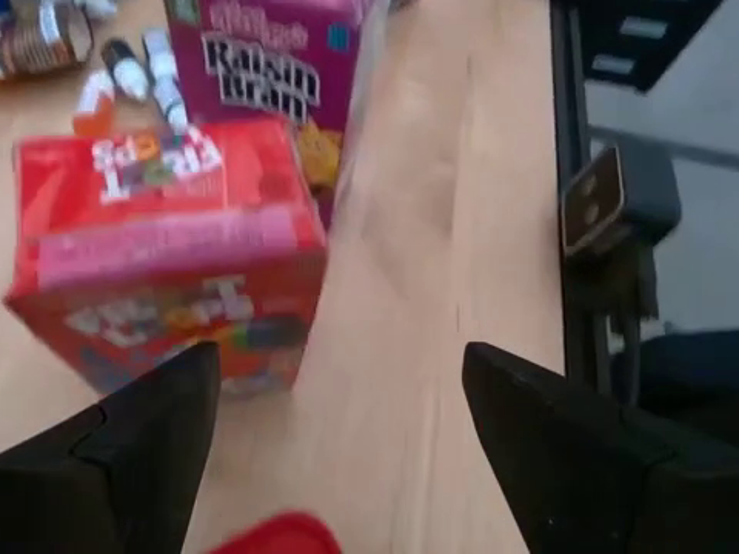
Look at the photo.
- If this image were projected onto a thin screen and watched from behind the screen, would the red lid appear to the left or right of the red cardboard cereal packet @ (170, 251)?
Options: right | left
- left
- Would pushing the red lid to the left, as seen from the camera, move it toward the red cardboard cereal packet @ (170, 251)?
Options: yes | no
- yes
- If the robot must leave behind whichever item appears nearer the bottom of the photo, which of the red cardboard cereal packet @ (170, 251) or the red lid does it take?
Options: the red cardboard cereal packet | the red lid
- the red cardboard cereal packet
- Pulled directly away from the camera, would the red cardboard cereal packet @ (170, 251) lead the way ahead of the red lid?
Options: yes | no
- no
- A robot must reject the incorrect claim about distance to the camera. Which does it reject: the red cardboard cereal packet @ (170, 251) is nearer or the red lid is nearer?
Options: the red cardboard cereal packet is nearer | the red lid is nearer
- the red lid is nearer
